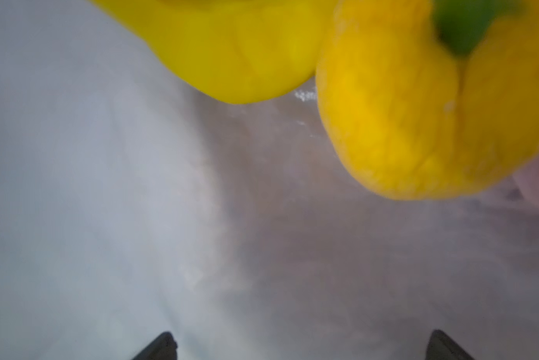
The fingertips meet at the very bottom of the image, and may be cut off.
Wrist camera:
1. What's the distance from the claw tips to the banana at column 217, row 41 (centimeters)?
~9.9 cm.
